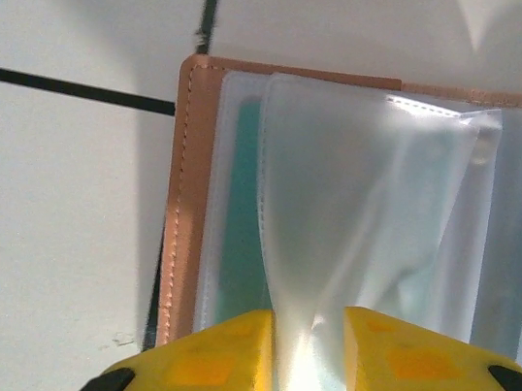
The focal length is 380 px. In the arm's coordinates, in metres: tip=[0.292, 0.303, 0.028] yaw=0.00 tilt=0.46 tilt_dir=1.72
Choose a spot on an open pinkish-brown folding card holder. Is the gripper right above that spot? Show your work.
Open pinkish-brown folding card holder: pixel (181, 194)
Going straight down, the gripper lands at: (308, 327)
Gap right in the image ≈ -0.035 m
Gap up in the image ≈ 0.034 m
Image right, in the arm's axes = (cos(yaw), sin(yaw)) = (cos(0.00), sin(0.00)) = (1.000, 0.000)
Image up, in the arm's axes = (-sin(yaw), cos(yaw)) = (0.000, 1.000)
Move = gap right · image right + gap up · image up = -0.035 · (1.000, 0.000) + 0.034 · (0.000, 1.000) = (-0.035, 0.034) m
Goal = tip + move = (0.292, 0.303) + (-0.035, 0.034) = (0.257, 0.337) m
Distance to move = √((-0.035)² + 0.034²) = 0.049 m
Lined up (within 0.02 m)? 0.049 ≥ 0.02, so no
